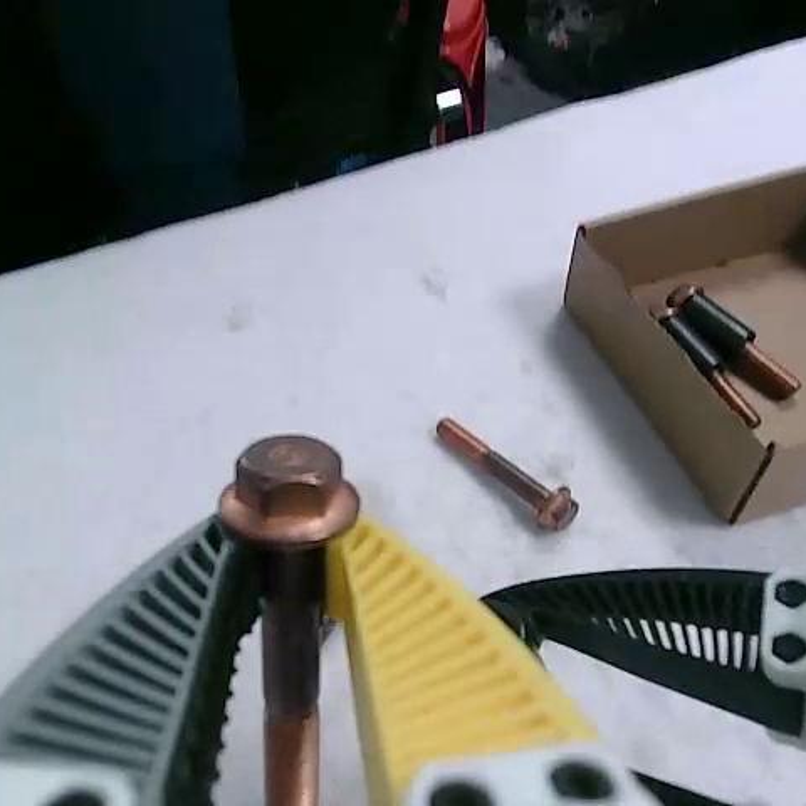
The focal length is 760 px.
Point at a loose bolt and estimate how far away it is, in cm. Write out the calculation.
Position in the image: (506, 476)
Endpoints: (438, 438), (573, 519)
Size in pixels = √((573 - 438)² + (519 - 438)²) = 157 px
True size ≈ 7.2 cm
Depth = focal length · true size / size in pixels = 760 · 7.2 / 157 = 34.9 cm
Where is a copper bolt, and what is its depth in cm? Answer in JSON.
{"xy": [287, 496], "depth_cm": 11.4}
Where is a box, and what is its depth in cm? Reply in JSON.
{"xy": [647, 360], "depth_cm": 34.4}
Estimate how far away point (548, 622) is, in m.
0.174
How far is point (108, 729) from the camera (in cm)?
8.1
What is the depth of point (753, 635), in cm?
14.5
